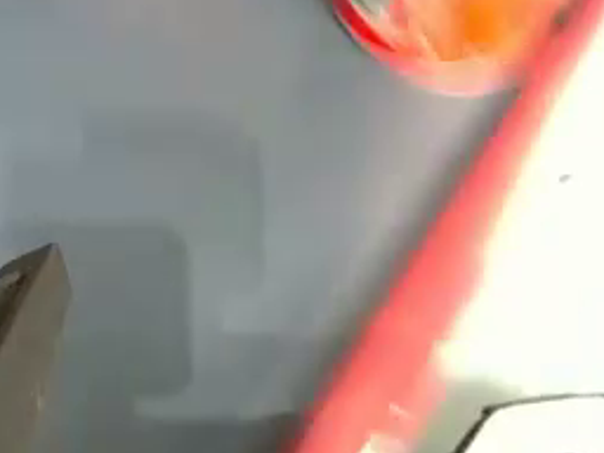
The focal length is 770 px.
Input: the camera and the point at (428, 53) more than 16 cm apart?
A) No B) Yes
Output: B
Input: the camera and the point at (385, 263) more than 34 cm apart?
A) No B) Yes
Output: A
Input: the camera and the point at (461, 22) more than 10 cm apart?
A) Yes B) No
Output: A
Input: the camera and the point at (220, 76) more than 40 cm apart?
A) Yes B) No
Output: B
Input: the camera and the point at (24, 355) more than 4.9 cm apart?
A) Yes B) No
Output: A
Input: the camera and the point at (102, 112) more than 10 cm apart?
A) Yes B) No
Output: A
